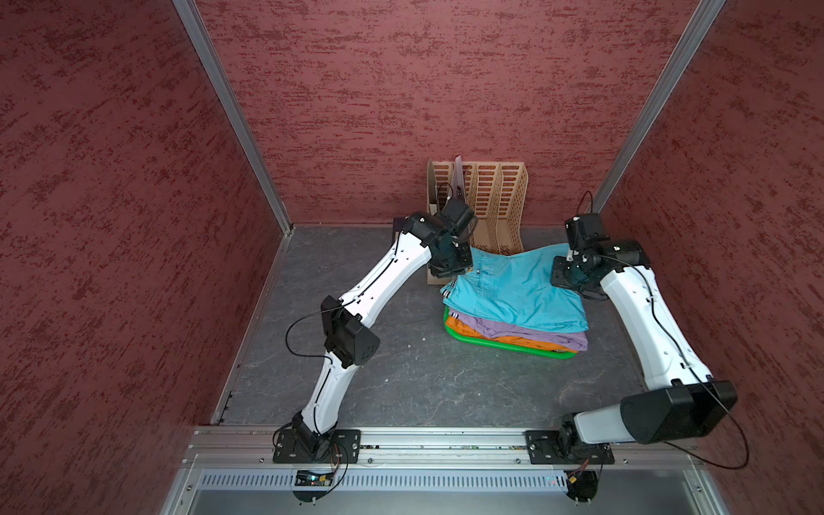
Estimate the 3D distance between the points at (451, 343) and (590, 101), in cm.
80.9
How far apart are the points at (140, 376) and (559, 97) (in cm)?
120.5
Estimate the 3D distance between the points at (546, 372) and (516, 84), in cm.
80.3
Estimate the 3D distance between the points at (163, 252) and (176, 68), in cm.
42.1
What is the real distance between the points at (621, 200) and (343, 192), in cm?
96.9
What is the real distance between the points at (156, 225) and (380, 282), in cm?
51.1
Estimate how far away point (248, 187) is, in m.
1.004
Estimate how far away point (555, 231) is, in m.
1.220
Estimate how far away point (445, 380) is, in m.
0.864
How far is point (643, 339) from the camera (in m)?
0.457
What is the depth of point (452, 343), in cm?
92.9
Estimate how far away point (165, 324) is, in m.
0.680
